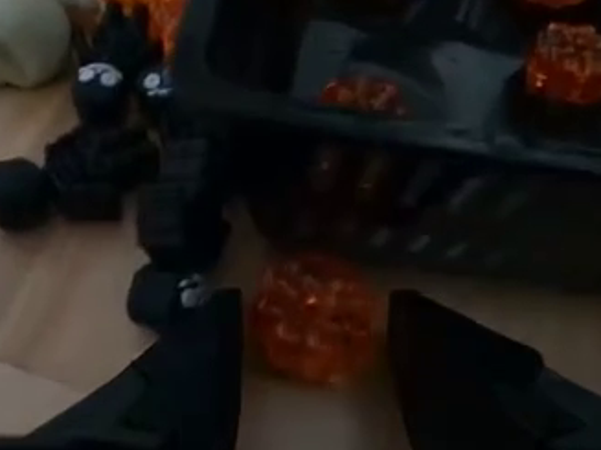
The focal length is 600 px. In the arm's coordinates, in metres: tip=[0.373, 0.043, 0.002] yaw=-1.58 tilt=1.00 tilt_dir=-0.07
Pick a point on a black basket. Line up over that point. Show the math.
Black basket: pixel (491, 195)
Going straight down, the gripper lands at: (329, 322)
Gap right in the image ≈ 0.019 m
Gap up in the image ≈ 0.005 m
Image right, in the arm's axes = (cos(yaw), sin(yaw)) = (cos(-1.58), sin(-1.58)) = (-0.009, -1.000)
Image up, in the arm's axes = (-sin(yaw), cos(yaw)) = (1.000, -0.009)
Move = gap right × image right + gap up × image up = 0.019 × (-0.009, -1.000) + 0.005 × (1.000, -0.009) = (0.005, -0.019) m
Goal = tip + move = (0.373, 0.043) + (0.005, -0.019) = (0.378, 0.024) m
Length of the move = √(0.005² + (-0.019)²) = 0.01965 m
Already lined up (within 0.02 m)? 0.01965 < 0.02, so yes
